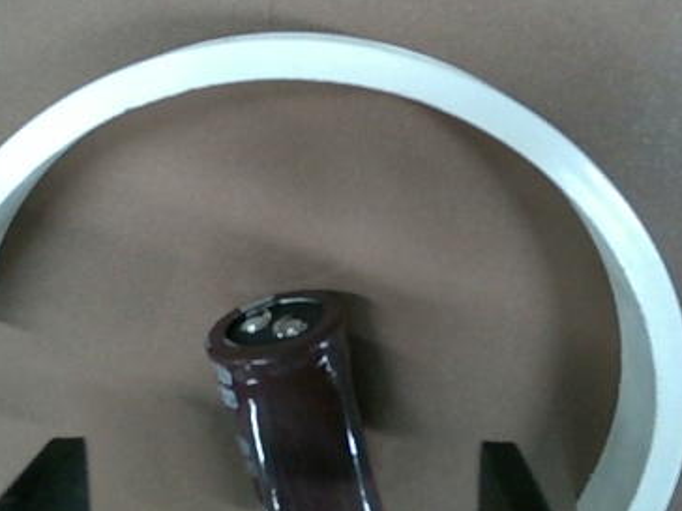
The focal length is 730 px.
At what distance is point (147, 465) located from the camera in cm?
18.4

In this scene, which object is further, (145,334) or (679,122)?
(145,334)

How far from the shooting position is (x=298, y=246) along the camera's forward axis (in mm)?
161

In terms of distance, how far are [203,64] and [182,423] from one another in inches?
3.68

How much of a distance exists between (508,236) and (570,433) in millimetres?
53

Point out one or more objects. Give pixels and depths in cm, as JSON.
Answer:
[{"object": "dark brown electrolytic capacitor", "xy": [306, 438], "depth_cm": 14.9}, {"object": "white curved clip", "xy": [287, 64], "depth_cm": 12.5}]

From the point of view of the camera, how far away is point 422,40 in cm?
14.5

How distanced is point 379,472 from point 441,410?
0.023 metres

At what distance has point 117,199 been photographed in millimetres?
158

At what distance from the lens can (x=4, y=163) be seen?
0.432ft

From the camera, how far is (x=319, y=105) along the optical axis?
150 mm

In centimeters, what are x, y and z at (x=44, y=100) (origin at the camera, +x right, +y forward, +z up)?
(-6.3, 15.1, 3.3)

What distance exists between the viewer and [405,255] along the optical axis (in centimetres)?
16.2

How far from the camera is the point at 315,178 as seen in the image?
15.6cm

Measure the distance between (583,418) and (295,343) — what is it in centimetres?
7.6

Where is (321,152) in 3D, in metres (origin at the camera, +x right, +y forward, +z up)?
(-0.004, 0.153, 0.022)

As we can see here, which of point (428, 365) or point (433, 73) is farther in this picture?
point (428, 365)
